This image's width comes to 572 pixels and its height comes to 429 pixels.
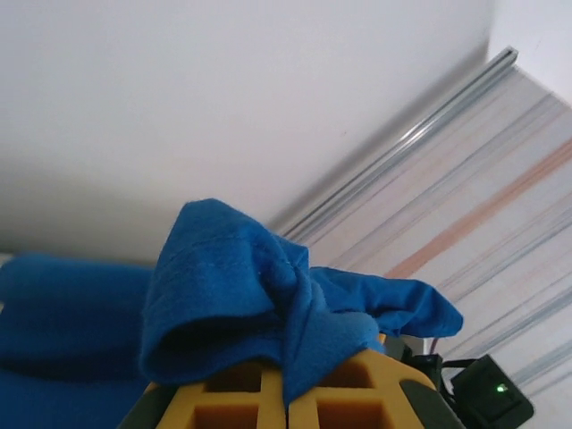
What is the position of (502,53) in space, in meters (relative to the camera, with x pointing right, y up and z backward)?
(0.540, 0.389, -0.843)

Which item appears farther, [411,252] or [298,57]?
[411,252]

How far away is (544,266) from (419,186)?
1.011ft

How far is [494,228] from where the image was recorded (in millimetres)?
771

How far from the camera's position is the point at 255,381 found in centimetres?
7.1

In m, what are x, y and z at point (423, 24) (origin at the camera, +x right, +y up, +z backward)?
(0.284, 0.379, -0.696)

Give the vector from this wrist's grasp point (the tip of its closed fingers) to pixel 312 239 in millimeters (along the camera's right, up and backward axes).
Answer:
(81, -39, -857)

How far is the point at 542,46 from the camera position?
1025mm

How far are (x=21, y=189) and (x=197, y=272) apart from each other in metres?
0.597

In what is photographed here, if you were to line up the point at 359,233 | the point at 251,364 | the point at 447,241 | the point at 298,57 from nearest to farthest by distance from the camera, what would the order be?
the point at 251,364
the point at 298,57
the point at 447,241
the point at 359,233

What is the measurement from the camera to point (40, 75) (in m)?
0.422

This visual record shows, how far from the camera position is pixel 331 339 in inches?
2.79

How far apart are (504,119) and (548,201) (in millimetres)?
218

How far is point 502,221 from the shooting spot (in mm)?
768

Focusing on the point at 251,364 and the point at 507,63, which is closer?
the point at 251,364

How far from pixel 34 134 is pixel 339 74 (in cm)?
52.7

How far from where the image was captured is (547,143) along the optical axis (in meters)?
0.771

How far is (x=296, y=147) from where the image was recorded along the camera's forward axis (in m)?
0.806

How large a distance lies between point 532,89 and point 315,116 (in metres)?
0.526

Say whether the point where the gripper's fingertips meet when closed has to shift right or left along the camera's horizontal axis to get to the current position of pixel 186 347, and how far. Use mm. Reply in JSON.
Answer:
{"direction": "left", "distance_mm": 20}

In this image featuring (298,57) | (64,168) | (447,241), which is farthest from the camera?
(447,241)

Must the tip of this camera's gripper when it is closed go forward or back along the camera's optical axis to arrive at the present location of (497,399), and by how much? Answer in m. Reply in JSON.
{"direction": "forward", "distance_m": 0.291}

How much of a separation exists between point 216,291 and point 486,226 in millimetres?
853

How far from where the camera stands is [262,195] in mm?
886

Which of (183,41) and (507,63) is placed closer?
(183,41)

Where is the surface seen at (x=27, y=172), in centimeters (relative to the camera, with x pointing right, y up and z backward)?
(-37.9, 5.8, -51.1)

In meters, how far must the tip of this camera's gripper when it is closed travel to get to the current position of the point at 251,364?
0.024
